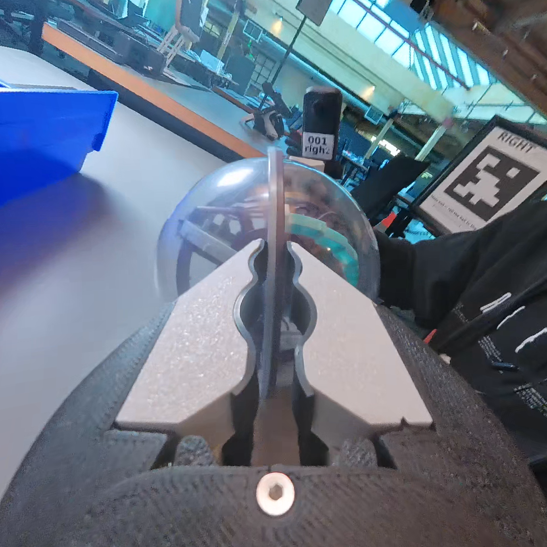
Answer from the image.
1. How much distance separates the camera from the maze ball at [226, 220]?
156 mm.
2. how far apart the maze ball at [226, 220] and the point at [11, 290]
162 mm.
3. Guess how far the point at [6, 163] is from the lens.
242 mm.
